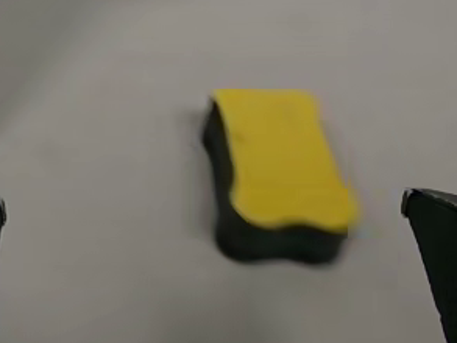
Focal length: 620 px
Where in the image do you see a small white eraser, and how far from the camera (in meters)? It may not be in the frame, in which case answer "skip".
skip
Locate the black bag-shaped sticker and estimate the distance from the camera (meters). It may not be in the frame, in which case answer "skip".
skip
